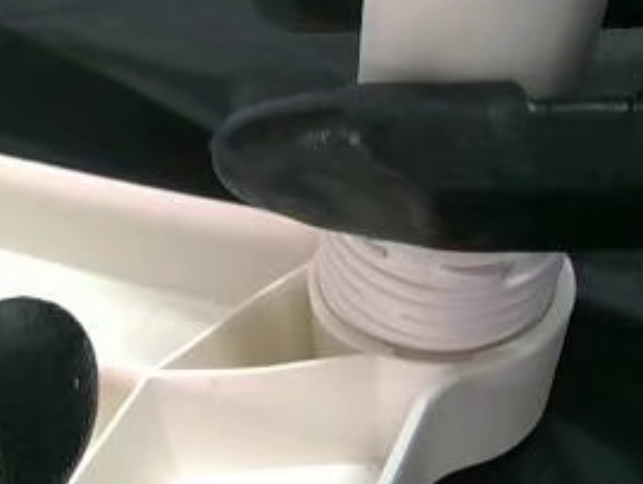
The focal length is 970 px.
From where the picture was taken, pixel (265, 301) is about 20cm away.
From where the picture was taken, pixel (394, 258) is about 17cm away.
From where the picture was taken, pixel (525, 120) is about 14cm away.
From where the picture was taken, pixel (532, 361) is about 18cm away.
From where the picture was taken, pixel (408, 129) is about 14cm away.
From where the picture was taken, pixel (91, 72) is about 33cm away.
